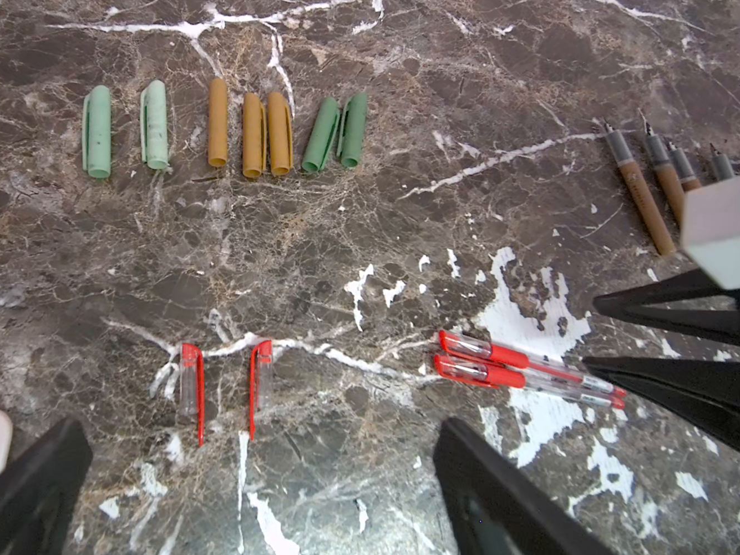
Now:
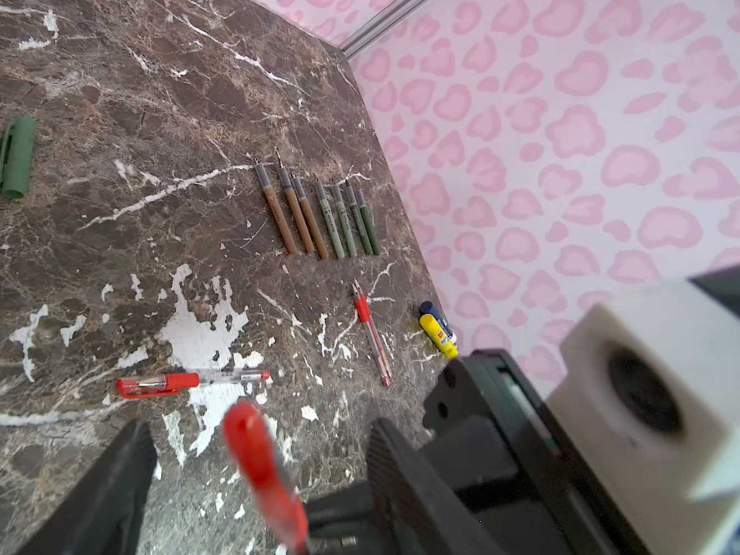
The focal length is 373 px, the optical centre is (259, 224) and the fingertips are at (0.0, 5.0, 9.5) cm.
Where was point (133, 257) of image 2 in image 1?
[450, 231]
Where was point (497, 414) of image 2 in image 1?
out of view
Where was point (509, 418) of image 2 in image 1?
out of view
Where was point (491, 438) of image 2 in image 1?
out of view
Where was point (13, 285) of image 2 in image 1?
[347, 242]
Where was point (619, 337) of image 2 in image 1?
out of view
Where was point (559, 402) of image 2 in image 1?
out of view
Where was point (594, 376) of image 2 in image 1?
out of view
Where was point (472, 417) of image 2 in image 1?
out of view
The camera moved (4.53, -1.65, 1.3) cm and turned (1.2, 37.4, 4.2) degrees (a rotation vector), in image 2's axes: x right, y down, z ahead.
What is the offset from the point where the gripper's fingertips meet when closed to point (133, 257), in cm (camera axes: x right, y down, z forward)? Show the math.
Same point in image 1: (450, 231)
Lens distortion: small
With the camera's turn undone = (450, 231) rotated by (-1.2, -37.4, -4.2) degrees = (192, 234)
Disparity in x = 192 - 133 = 59 px
Pixels from centre = 192 - 259 = -67 px
Depth = (focal length × move right - pixels from centre × move ahead) / disparity = (373 × 4.53 - (-67) × 1.3) / 59 = (1689.69 - (-87.1)) / 59 = 1776.79 / 59 = 30.1 cm
Right of the camera ≈ -10.2 cm
Down from the camera ≈ 2.5 cm
From the fingertips = (right, down, depth) - fingertips = (-10.2, 2.5, 30.1) - (0.0, 5.0, 9.5) = (-10.2, -2.5, 20.6) cm
Between the fingers? no
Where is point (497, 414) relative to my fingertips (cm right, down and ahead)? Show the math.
Same point in image 1: out of view, so can't triangulate
Depth by eye ≈ 13.9 cm
Right of the camera ≈ 8.9 cm
Down from the camera ≈ 6.6 cm
From the fingertips = (right, down, depth) - fingertips = (8.9, 6.6, 13.9) - (0.0, 5.0, 9.5) = (8.9, 1.6, 4.4) cm
Between the fingers? no
